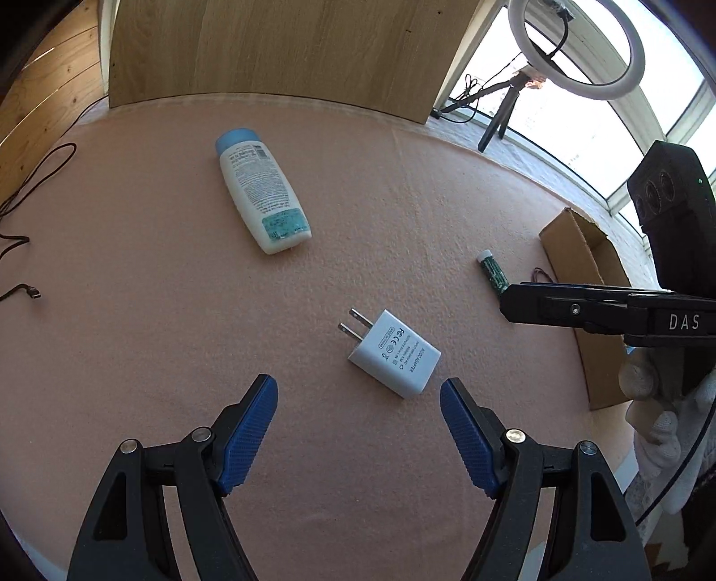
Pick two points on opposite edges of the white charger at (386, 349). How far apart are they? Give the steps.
True size ≈ 3.7 cm
Opposite edges: (369, 374), (404, 324)
Size in pixels = √((404 - 369)² + (374 - 324)²) = 61 px
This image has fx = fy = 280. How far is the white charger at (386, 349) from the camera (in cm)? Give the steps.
Distance = focal length × true size / size in pixels = 280 × 3.7 / 61 = 17.0 cm
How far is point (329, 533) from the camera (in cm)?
11.8
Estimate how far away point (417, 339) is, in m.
0.17
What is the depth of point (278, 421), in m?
0.14
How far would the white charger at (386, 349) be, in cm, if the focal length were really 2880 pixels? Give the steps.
Distance = focal length × true size / size in pixels = 2880 × 3.7 / 61 = 174.7 cm
